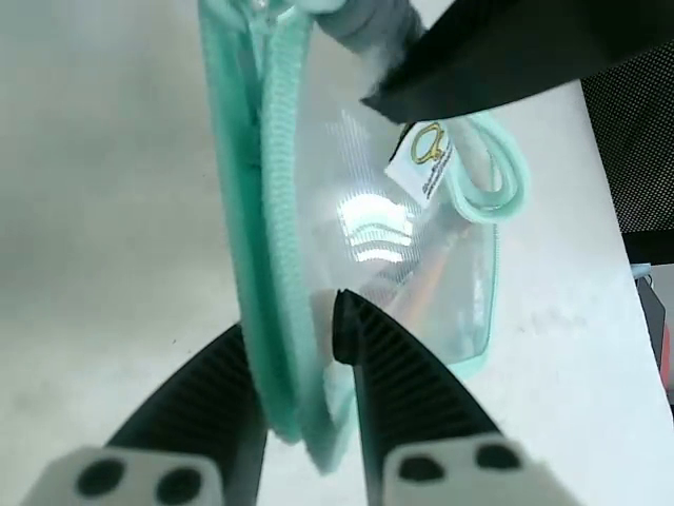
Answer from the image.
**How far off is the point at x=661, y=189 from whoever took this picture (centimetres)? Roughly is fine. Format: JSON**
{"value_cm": 53}

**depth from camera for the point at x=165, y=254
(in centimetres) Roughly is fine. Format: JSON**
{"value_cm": 19}

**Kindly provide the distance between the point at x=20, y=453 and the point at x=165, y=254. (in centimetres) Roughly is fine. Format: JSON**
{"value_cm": 8}

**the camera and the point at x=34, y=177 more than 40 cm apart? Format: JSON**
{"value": false}

